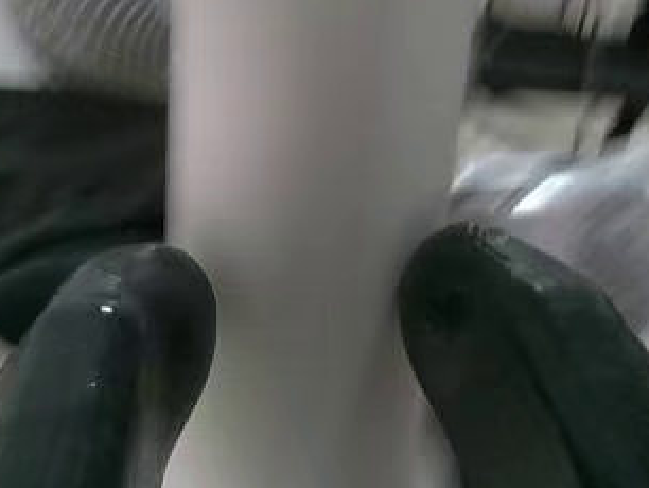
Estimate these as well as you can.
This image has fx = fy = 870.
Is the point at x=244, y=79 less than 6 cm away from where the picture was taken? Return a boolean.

false

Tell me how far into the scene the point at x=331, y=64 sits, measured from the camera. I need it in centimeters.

approx. 9.2 cm

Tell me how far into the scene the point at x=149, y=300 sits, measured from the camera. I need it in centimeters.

approx. 8.0 cm

